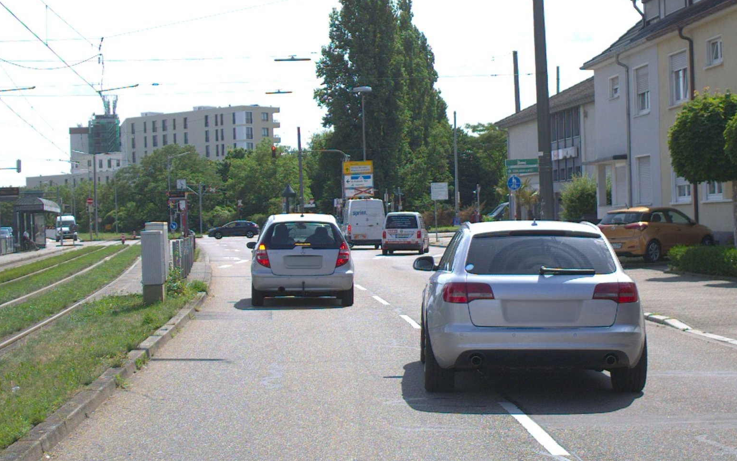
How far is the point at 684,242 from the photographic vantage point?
3745 cm

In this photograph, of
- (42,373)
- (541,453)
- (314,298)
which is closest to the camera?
(541,453)

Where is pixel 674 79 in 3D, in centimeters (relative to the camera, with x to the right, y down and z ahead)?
(947, -464, 5090)

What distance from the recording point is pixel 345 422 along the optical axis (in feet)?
39.5

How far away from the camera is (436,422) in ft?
40.0

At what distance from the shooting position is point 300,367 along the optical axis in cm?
1628

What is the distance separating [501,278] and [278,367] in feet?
13.7

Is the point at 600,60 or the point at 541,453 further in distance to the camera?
the point at 600,60

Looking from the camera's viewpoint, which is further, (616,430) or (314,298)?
(314,298)

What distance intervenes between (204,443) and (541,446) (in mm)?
2239

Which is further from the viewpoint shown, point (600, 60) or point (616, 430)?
point (600, 60)

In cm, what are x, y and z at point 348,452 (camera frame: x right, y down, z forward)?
(-13, 143, 1063)

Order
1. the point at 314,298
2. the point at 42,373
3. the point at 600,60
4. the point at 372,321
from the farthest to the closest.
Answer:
the point at 600,60 → the point at 314,298 → the point at 372,321 → the point at 42,373

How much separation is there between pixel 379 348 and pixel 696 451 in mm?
7990

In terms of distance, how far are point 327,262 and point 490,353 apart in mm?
14442

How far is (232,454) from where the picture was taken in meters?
10.5

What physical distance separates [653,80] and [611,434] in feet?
143

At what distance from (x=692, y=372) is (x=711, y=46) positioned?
107 feet

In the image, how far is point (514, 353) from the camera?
1257cm

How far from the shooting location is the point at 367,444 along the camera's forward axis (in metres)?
11.0

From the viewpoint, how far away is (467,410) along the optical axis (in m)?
12.9

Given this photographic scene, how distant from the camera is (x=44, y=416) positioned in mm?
11705

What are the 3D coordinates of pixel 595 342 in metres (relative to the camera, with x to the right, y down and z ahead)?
(1.75, 0.85, 12.58)
